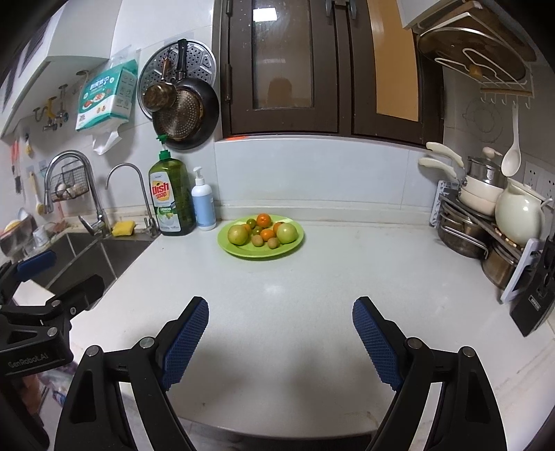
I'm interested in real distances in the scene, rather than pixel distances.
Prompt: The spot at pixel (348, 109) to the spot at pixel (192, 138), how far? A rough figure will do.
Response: 471 mm

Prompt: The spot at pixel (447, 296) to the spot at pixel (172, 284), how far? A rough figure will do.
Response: 576 mm

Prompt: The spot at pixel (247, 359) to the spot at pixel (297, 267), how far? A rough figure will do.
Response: 232 mm

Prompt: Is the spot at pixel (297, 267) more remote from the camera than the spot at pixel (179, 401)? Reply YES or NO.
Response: YES

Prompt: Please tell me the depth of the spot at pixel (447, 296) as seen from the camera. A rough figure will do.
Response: 332 mm

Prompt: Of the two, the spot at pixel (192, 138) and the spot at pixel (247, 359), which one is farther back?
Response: The spot at pixel (192, 138)

